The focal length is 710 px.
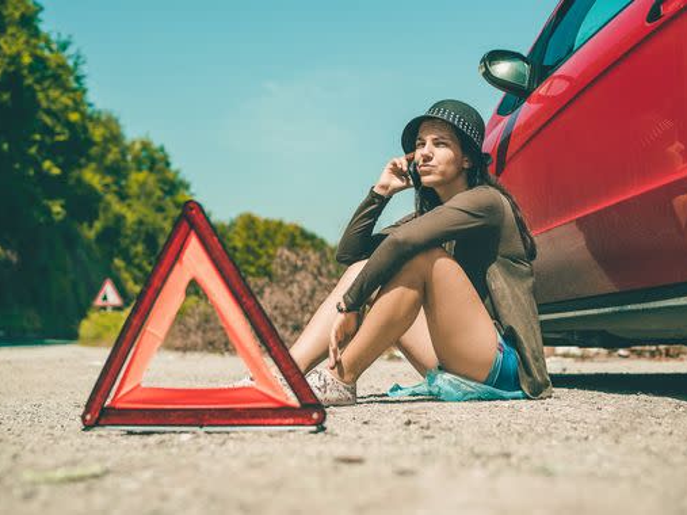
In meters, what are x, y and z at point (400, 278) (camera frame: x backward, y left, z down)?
(-2.99, -0.24, 0.09)

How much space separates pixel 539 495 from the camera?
4.92 ft

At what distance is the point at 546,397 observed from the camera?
318cm

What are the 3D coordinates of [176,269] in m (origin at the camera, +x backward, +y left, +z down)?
(-2.41, 0.56, 0.04)

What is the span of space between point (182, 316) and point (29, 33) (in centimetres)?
1584

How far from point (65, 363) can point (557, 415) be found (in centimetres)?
717

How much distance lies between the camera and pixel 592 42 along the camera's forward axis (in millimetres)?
3197

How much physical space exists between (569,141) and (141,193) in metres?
42.2

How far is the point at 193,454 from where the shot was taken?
2.04 metres

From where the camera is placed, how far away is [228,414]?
7.84ft

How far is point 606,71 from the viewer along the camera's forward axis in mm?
3002

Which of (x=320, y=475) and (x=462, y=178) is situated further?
(x=462, y=178)

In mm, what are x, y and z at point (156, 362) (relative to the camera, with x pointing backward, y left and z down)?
(-9015, 2357, 1325)

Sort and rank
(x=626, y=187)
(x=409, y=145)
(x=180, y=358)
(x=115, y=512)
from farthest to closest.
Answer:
(x=180, y=358) → (x=409, y=145) → (x=626, y=187) → (x=115, y=512)

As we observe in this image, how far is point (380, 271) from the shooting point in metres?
2.92

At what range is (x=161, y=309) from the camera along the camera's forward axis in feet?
7.95

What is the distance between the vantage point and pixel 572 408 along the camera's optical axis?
2973 mm

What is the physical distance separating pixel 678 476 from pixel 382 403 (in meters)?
1.77

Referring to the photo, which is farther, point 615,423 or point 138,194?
point 138,194

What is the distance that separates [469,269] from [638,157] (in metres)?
0.91

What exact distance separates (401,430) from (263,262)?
27.0 meters

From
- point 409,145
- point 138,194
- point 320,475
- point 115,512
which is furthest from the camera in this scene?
point 138,194

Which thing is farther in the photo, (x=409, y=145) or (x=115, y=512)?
(x=409, y=145)
